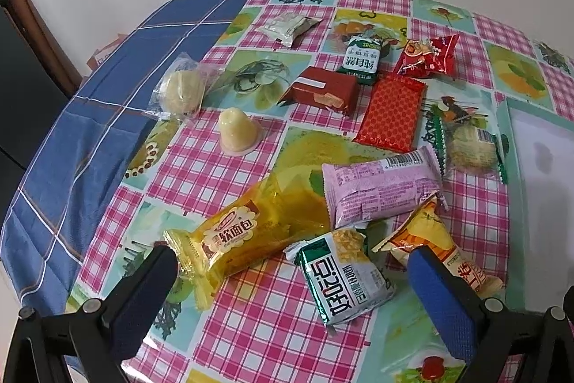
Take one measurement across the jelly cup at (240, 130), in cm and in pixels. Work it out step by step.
Real size ≈ 4.9 cm
Opposite edges: (237, 108), (244, 155)
Apparent size = √((244 − 237)² + (155 − 108)²) = 48 px
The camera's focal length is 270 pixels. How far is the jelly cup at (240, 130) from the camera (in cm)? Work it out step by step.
Depth = focal length × real size / apparent size = 270 × 4.9 / 48 = 27.6 cm
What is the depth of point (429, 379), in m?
0.139
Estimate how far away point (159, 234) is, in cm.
23.8
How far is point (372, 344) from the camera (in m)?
0.166
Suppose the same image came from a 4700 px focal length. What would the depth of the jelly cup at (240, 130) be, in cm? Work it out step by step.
Depth = focal length × real size / apparent size = 4700 × 4.9 / 48 = 479.8 cm
